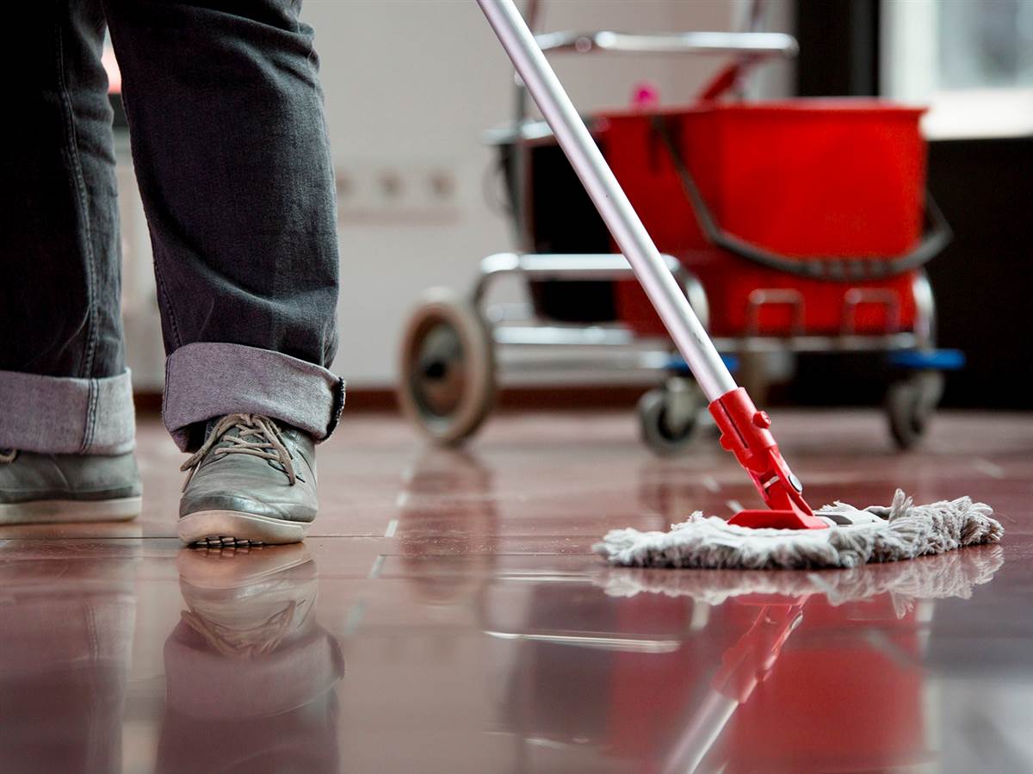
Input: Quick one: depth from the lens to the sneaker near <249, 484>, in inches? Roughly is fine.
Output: It's roughly 69 inches from the lens.
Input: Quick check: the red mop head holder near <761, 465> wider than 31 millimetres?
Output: Yes
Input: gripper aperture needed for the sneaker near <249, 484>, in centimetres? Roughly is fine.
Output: Something like 12 centimetres.
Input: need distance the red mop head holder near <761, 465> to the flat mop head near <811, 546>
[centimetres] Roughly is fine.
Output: It comes to 12 centimetres.
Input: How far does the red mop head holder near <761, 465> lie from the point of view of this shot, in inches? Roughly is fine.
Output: 66 inches, roughly.
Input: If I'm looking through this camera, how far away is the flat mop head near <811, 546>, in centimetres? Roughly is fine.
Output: 157 centimetres, roughly.
